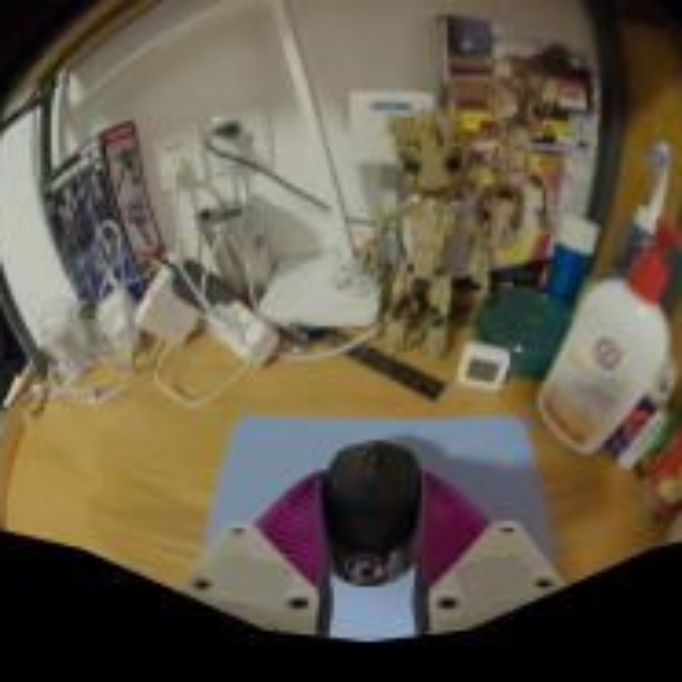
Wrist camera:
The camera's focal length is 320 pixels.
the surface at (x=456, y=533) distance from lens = 3.6in
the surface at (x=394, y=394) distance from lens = 11.4in
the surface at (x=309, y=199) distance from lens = 13.3in
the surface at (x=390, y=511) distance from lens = 4.5in
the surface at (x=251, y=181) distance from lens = 14.9in
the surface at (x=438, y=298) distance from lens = 11.5in
